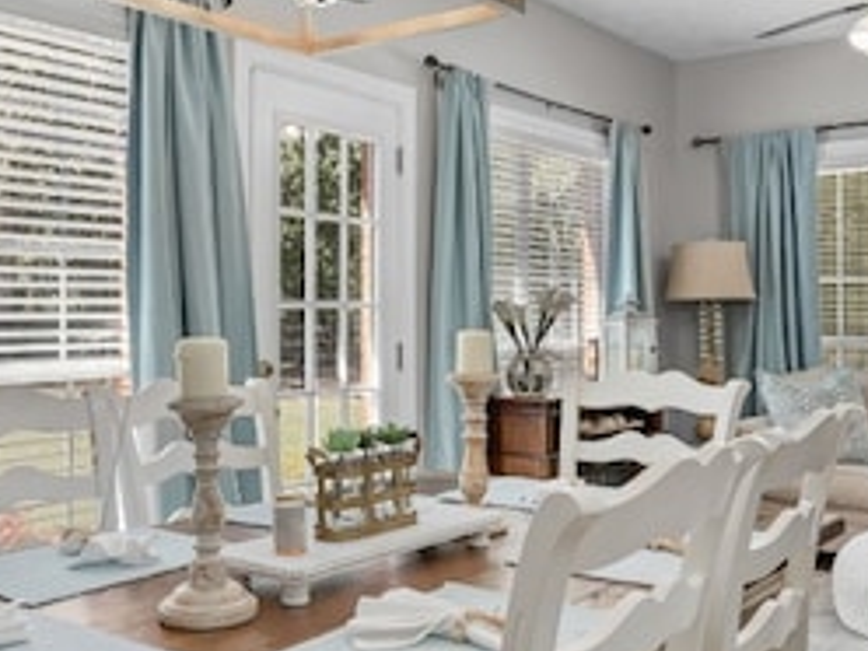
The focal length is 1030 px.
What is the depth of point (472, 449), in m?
2.21
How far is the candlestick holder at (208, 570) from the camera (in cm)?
147.0
